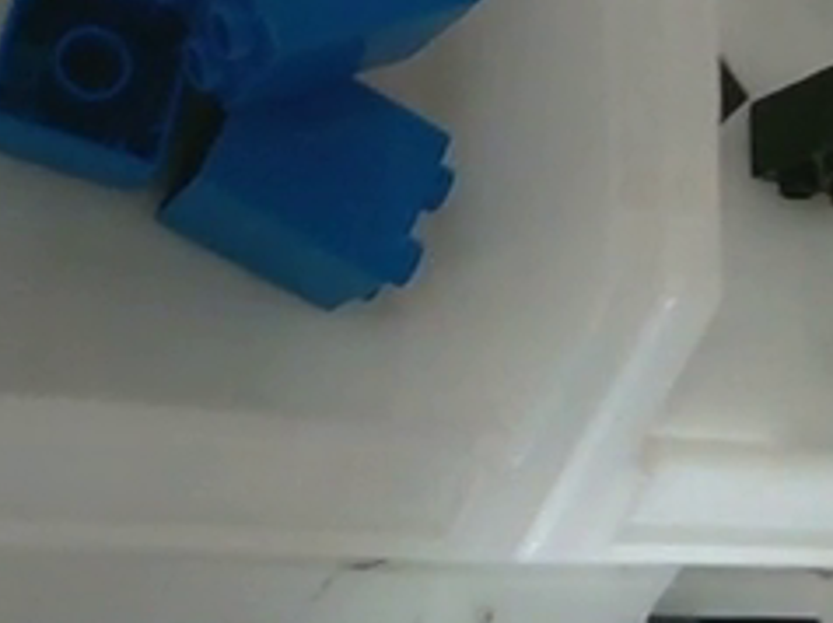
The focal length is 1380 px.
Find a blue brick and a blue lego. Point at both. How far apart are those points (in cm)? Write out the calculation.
Blue brick: at (78, 96), depth ≈ 23.5 cm
Blue lego: at (306, 190), depth ≈ 24.0 cm
Difference in the image plane ≈ 4.2 cm
Depth difference = 24.0 − 23.5 = 0.5 cm
Straight-line distance = √(difference in the image plane² + depth difference²) = √(4.2² + 0.5²) = 4.2 cm
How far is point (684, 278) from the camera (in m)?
0.216
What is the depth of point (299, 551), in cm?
22.5
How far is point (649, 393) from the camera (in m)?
0.225
